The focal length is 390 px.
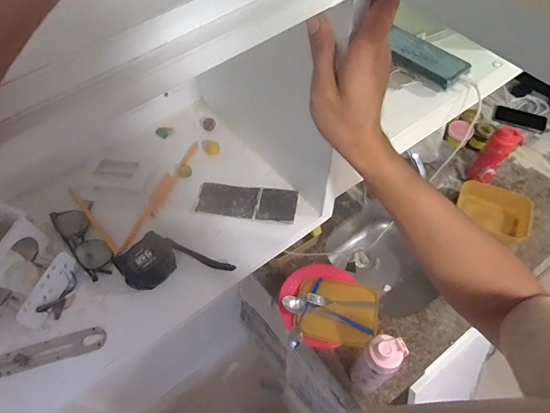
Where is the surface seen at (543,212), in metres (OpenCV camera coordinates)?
(0.897, 0.018, 1.379)

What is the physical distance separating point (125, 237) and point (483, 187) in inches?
45.37

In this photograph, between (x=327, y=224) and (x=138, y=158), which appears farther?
(x=327, y=224)

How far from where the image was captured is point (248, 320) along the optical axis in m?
1.742

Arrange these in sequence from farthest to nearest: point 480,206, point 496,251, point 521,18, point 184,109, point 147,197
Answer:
point 480,206 → point 184,109 → point 147,197 → point 496,251 → point 521,18

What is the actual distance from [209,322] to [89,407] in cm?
74.0

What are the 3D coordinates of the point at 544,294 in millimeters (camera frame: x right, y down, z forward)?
(274, 90, 421)

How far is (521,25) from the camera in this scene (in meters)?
0.211

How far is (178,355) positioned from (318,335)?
42.51 inches

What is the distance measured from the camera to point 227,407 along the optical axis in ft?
6.225

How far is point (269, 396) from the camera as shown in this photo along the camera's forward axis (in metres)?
1.844

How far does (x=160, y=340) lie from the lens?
1.798 m

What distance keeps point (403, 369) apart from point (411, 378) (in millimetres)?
29

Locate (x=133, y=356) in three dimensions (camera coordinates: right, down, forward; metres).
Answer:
(-0.613, 0.646, 1.658)

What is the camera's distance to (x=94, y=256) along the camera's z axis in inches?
21.17

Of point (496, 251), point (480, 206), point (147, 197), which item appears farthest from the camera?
point (480, 206)

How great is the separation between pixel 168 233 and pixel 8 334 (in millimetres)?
246

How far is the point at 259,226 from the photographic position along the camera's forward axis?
0.567m

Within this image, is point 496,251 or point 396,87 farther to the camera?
point 396,87

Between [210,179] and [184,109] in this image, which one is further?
[184,109]

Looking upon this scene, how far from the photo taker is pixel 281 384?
2.081m

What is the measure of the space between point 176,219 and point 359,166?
0.995 ft

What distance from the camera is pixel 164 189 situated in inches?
23.90
